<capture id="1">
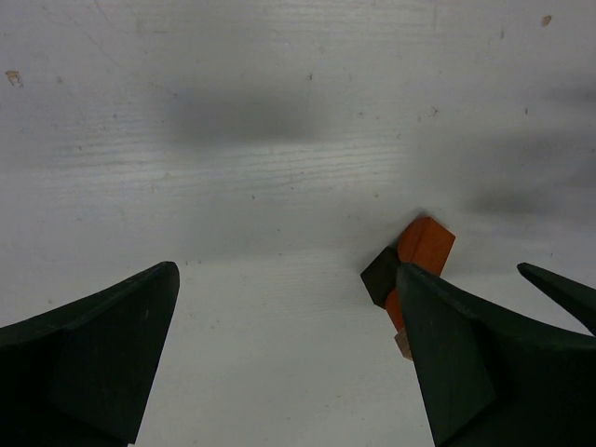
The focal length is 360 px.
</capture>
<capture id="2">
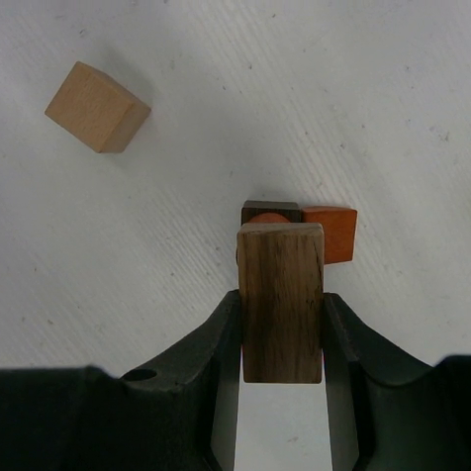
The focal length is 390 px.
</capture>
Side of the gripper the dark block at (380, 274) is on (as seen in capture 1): right
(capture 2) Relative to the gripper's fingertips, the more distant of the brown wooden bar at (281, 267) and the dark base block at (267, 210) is the dark base block.
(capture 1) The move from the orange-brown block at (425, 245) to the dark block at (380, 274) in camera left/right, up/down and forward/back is 3 cm to the left, 2 cm down and 1 cm forward.
